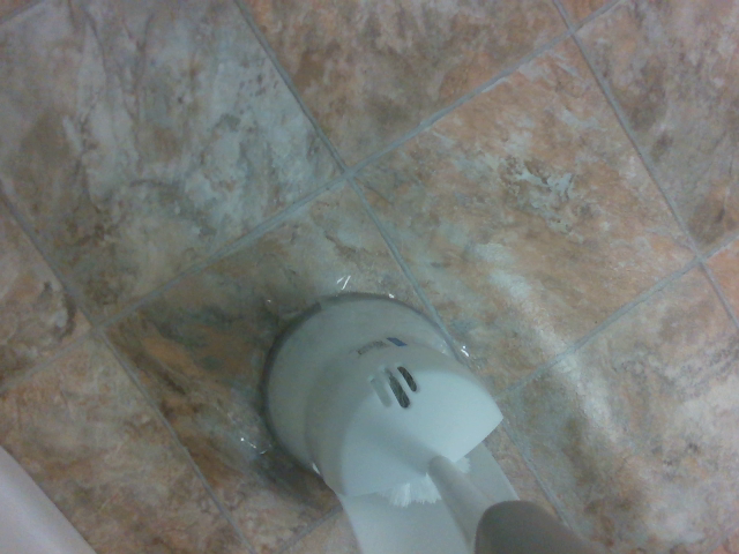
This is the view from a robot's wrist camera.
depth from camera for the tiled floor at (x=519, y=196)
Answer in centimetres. It's about 51.0 cm away.
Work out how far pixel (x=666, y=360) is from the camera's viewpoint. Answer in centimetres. 53.7 cm from the camera.
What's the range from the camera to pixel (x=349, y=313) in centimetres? The depth is 46.5 cm.
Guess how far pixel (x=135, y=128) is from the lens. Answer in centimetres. It's 46.3 cm away.
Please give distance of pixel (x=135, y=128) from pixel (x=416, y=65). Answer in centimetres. That's roughly 19.5 cm.
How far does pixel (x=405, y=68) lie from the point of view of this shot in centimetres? Estimated at 49.0 cm.
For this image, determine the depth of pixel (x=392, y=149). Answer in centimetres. Close to 49.1 cm.
